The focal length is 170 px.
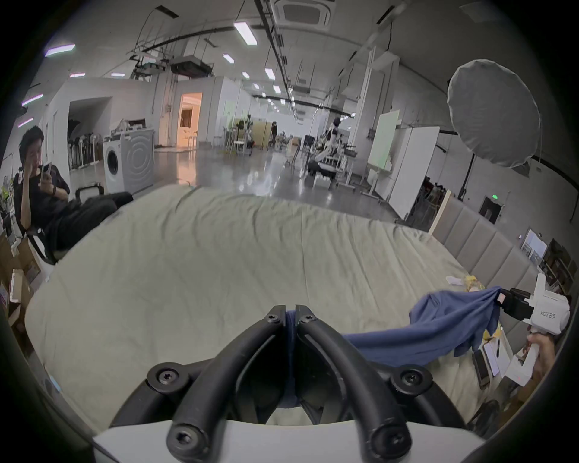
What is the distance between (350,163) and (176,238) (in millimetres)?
5436

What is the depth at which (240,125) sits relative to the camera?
501.2 cm

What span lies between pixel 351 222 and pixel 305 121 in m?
6.917

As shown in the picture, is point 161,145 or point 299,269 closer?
point 299,269

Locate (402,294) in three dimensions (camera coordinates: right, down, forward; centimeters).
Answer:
(39.5, 21.7, 49.2)

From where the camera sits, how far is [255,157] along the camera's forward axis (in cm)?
498.9

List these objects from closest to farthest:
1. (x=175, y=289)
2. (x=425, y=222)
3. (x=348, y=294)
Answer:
(x=175, y=289), (x=348, y=294), (x=425, y=222)

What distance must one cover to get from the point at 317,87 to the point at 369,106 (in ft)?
8.955

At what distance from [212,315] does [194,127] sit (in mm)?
7609

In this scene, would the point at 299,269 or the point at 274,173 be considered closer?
the point at 299,269

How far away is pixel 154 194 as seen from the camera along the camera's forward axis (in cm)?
75.8

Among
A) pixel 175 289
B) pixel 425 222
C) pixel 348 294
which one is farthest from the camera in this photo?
pixel 425 222

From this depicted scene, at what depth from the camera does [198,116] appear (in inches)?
202.29

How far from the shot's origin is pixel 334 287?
0.478 m

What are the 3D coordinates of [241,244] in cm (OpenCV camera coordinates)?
(-16.2, 4.2, 56.0)

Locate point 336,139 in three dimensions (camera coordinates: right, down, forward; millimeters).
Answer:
(1084, -2150, 3510)

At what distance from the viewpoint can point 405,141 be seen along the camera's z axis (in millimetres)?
2714

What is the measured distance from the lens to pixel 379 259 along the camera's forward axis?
2.121 feet

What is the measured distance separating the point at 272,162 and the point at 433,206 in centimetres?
430.4

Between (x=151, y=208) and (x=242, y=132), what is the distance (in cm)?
599.4

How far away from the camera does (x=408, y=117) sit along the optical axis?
4917mm

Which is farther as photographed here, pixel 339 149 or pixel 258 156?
pixel 258 156

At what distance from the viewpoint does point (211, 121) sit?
205.83 inches
